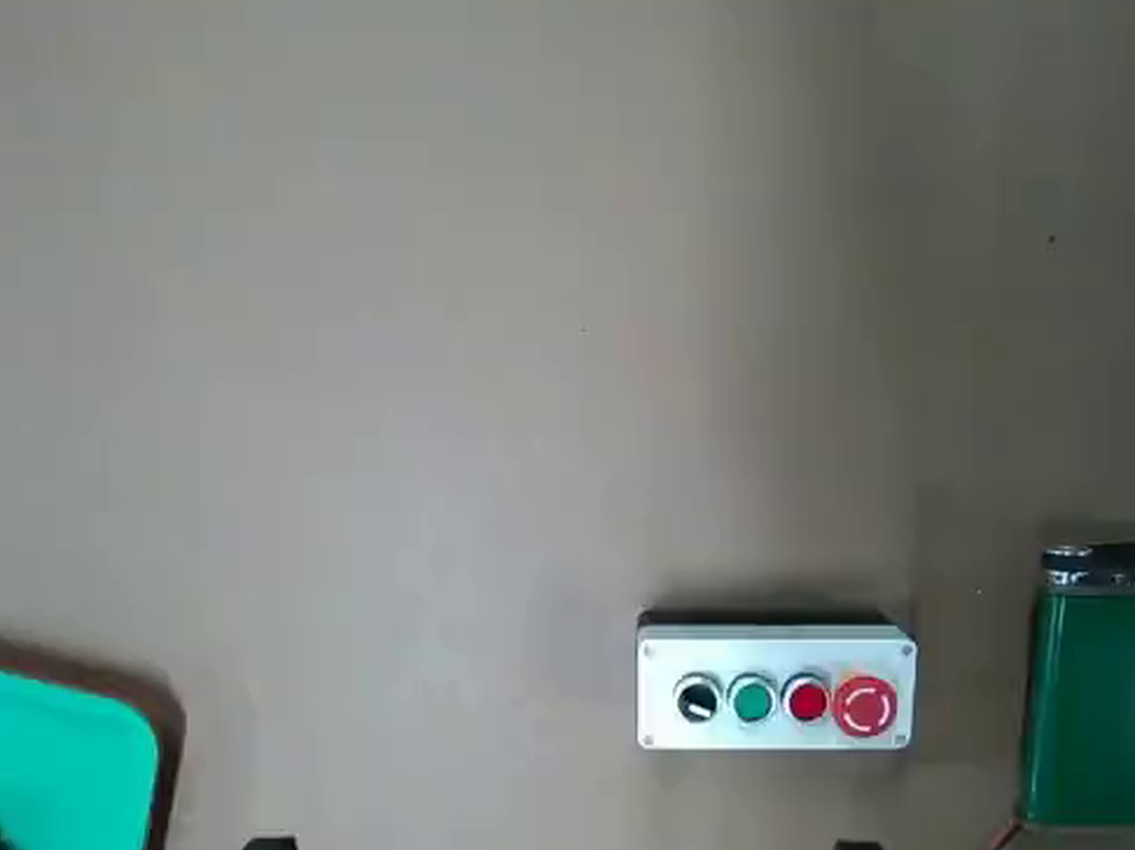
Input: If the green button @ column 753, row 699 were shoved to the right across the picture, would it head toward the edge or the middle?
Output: The edge
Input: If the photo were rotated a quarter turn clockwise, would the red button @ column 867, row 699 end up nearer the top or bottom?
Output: Bottom
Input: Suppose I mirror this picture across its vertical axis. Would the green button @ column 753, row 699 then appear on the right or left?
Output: Left
